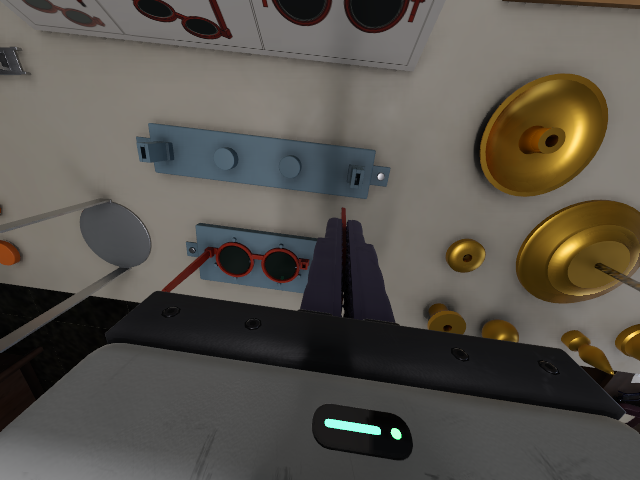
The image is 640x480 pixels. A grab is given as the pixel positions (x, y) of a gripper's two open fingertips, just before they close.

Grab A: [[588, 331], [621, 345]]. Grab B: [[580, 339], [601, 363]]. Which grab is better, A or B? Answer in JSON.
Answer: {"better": "B", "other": "misses"}

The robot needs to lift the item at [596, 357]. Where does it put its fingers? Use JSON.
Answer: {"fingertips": [[574, 359], [605, 346]]}

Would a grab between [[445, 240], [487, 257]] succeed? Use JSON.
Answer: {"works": true}

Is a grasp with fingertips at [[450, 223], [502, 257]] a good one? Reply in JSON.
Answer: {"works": false, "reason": "slips"}

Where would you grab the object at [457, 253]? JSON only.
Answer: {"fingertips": [[442, 269], [485, 237]]}

